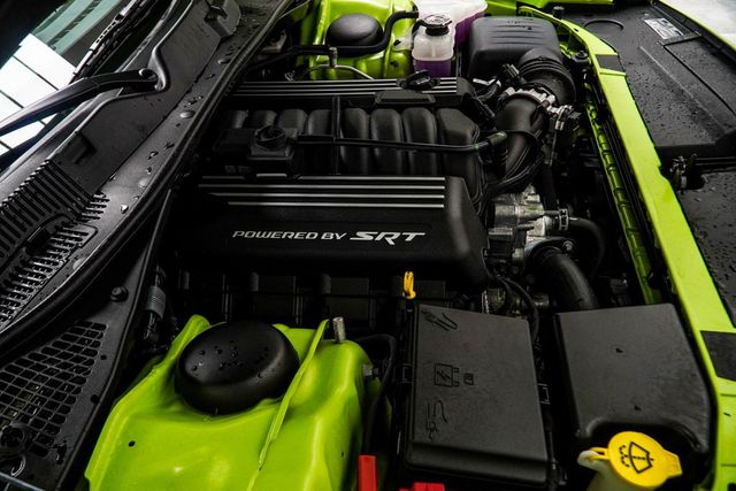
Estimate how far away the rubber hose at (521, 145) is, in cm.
107.0
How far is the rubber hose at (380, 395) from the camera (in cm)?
75.0
